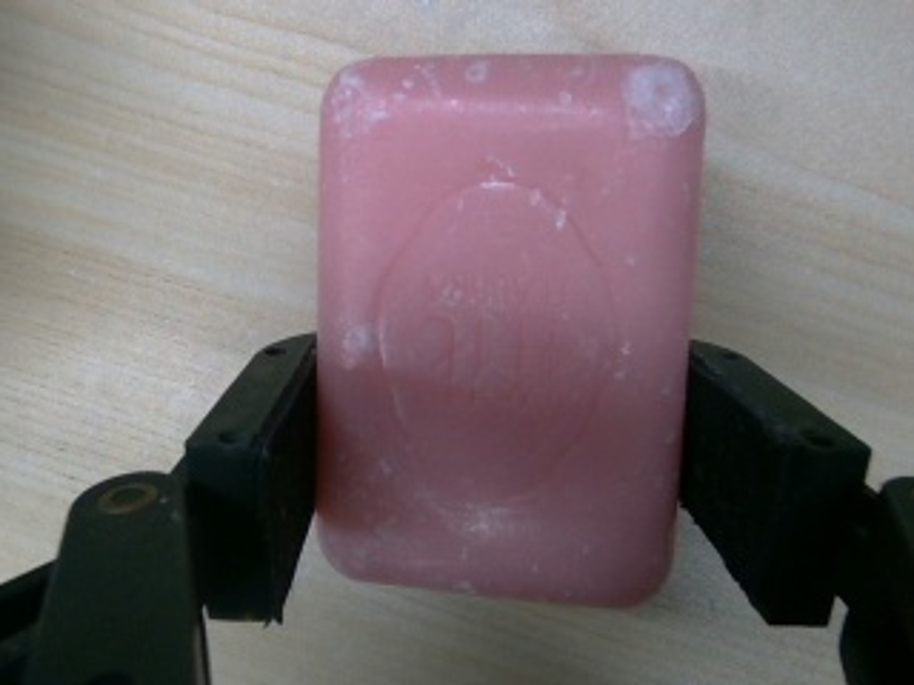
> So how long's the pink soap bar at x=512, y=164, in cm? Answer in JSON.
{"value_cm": 6.4}
